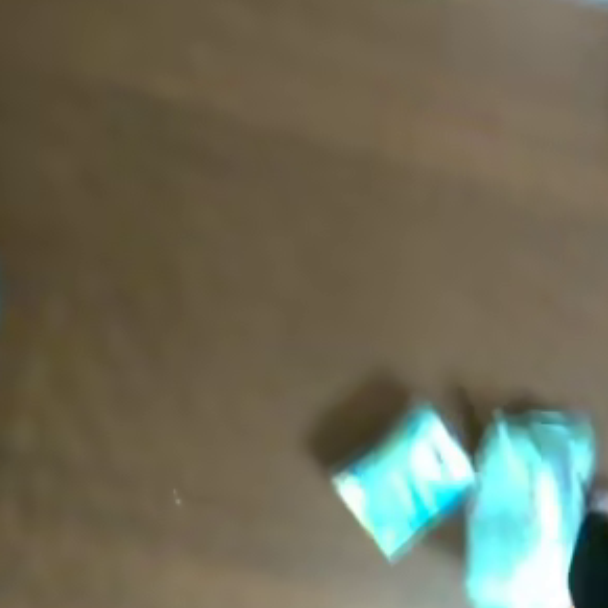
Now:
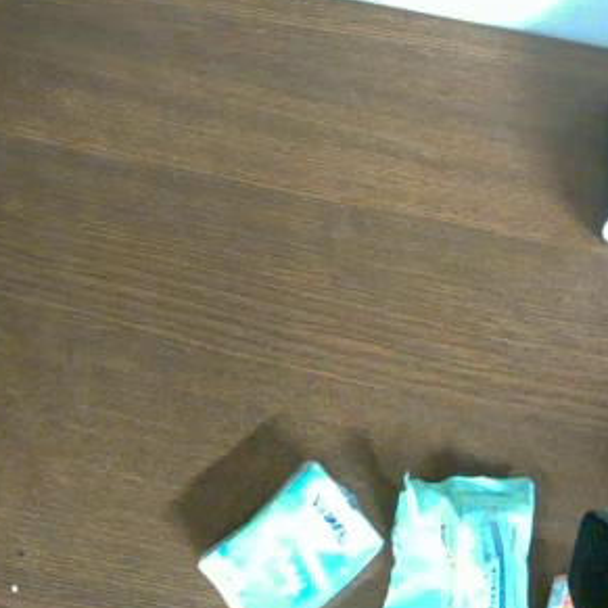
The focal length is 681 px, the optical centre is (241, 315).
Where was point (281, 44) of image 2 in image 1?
[401, 7]
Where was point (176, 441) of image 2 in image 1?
[304, 383]
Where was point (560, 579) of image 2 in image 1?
[603, 501]
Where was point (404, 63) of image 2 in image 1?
[514, 33]
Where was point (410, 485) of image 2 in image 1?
[503, 431]
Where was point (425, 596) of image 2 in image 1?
[507, 517]
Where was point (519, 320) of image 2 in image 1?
[592, 288]
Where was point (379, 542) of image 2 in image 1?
[471, 472]
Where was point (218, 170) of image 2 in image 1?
[341, 135]
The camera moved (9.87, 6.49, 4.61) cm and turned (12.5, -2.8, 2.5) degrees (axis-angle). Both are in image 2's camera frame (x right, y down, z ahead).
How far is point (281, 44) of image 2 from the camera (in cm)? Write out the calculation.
Match in image 1: (401, 7)
Lens distortion: small
Without the rotation = (401, 7) rotated by (-12.5, 2.8, -2.5) degrees = (414, 163)
Disparity in x = 414 - 281 = 133 px
Pixels from centre = 414 - 241 = 173 px
Depth = (focal length * move right - pixels from centre * move ahead) / disparity = (681 * 9.87 - 173 * 4.61) / 133 = (6721.47 - 797.53) / 133 = 5923.94 / 133 = 44.5 cm
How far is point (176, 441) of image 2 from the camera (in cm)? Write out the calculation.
Match in image 1: (304, 383)
Lens distortion: small
Without the rotation = (304, 383) rotated by (-12.5, 2.8, -2.5) degrees = (348, 536)
Disparity in x = 348 - 176 = 172 px
Pixels from centre = 348 - 241 = 107 px
Depth = (focal length * move right - pixels from centre * move ahead) / disparity = (681 * 9.87 - 107 * 4.61) / 172 = (6721.47 - 493.27) / 172 = 6228.2 / 172 = 36.2 cm
